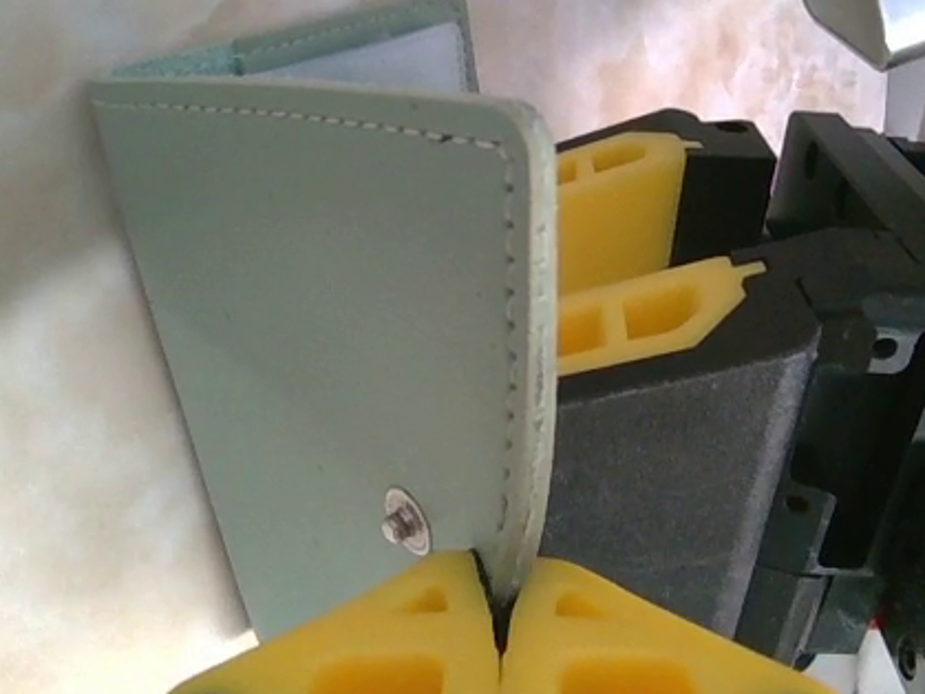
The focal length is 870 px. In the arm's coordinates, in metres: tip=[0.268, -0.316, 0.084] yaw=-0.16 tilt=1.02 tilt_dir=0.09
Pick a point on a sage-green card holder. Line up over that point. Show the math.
Sage-green card holder: at (341, 211)
Where the gripper would land: (355, 551)
Offset right in the image ≈ -0.007 m
Offset up in the image ≈ 0.042 m
Image right, in the arm's axes = (cos(yaw), sin(yaw)) = (cos(-0.16), sin(-0.16)) = (0.987, -0.159)
Image up, in the arm's axes = (-sin(yaw), cos(yaw)) = (0.159, 0.987)
Move = offset right · image right + offset up · image up = -0.007 · (0.987, -0.159) + 0.042 · (0.159, 0.987) = (0.000, 0.043) m
New position = tip + move = (0.268, -0.316) + (0.000, 0.043) = (0.268, -0.273) m
Length of the move = √(0.000² + 0.043²) = 0.043 m
Lined up to begin with (within 0.02 m)? 0.043 ≥ 0.02, so no
